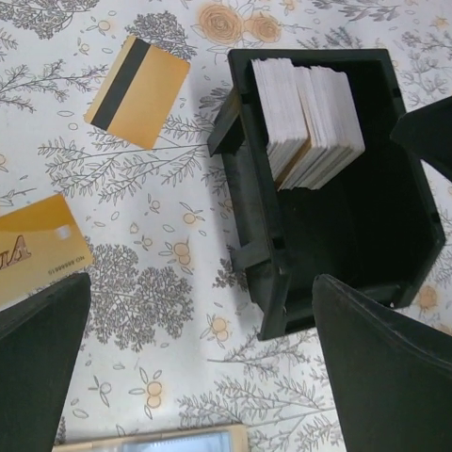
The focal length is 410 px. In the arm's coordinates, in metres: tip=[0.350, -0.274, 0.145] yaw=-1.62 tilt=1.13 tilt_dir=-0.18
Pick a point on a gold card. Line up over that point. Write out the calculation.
Gold card: at (5, 258)
Spot straight below the gripper: (152, 304)
Offset right in the image ≈ -0.097 m
Offset up in the image ≈ 0.027 m
Image right, in the arm's axes = (cos(yaw), sin(yaw)) = (cos(-1.62), sin(-1.62)) = (-0.049, -0.999)
Image up, in the arm's axes = (-sin(yaw), cos(yaw)) = (0.999, -0.049)
Move = offset right · image right + offset up · image up = -0.097 · (-0.049, -0.999) + 0.027 · (0.999, -0.049) = (0.032, 0.096) m
New position = tip + move = (0.350, -0.274) + (0.032, 0.096) = (0.382, -0.178) m
Length of the move = √(0.032² + 0.096²) = 0.101 m
Lined up already (within 0.02 m)? 0.101 ≥ 0.02, so no
